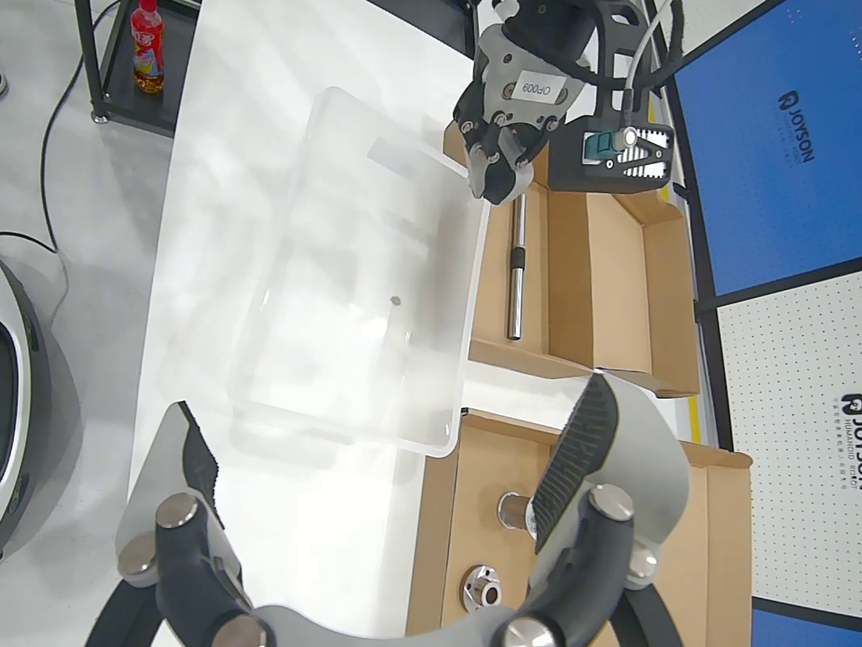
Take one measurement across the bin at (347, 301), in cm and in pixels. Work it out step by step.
Real size ≈ 20.0 cm
Opposite edges: (269, 268), (475, 297)
Size in the image = √((475 - 269)² + (297 - 268)²) = 208 px
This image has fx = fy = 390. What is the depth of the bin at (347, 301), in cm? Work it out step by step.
Depth = focal length × real size / size in the image = 390 × 20.0 / 208 = 37.5 cm
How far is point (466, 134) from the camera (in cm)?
31.1
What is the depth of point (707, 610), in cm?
46.0
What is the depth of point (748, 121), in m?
1.18
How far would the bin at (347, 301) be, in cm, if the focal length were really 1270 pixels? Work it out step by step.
Depth = focal length × real size / size in the image = 1270 × 20.0 / 208 = 122.1 cm
